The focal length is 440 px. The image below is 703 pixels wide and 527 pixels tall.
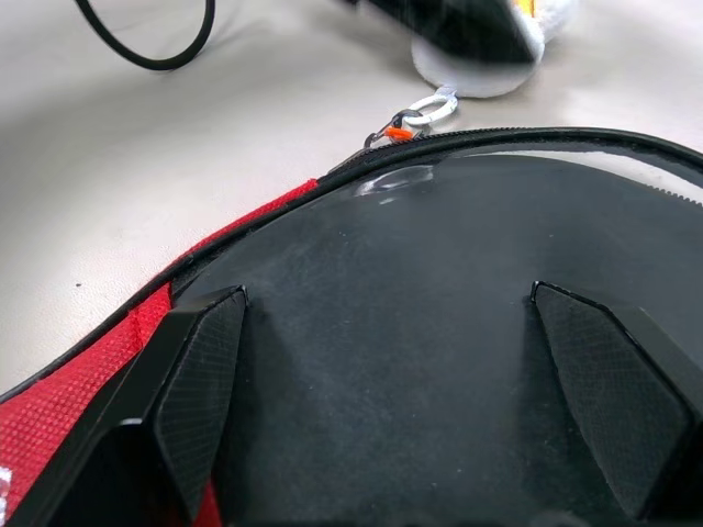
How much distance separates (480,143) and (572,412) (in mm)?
85

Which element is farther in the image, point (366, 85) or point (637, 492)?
point (366, 85)

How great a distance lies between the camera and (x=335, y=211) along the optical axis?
0.120 m

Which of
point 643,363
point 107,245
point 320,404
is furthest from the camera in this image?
point 107,245

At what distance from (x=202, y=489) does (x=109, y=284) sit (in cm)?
8.2

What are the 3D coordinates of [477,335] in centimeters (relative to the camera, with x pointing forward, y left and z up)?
(9.9, -3.0, -1.6)

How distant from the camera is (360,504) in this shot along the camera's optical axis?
7.9 centimetres

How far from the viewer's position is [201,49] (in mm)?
207

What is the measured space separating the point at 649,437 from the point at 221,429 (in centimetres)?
7.0

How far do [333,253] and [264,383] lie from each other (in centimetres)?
3.8

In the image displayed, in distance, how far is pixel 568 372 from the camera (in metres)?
0.087

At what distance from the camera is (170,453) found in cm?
6.2

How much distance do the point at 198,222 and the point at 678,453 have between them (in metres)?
0.134

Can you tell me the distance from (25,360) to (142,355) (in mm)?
75

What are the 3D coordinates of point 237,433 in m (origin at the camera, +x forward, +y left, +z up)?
(0.087, 0.022, -0.034)

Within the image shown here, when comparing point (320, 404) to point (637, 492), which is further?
point (320, 404)

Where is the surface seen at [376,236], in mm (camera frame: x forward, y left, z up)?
(116, -8, 8)

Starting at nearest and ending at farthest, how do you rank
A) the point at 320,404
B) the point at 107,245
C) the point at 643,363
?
the point at 643,363 → the point at 320,404 → the point at 107,245

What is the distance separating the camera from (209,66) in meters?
0.199

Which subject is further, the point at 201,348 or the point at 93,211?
the point at 93,211

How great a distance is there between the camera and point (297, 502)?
7.9 cm

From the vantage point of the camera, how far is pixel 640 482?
0.066 meters

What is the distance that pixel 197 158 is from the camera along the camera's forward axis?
16.3 cm
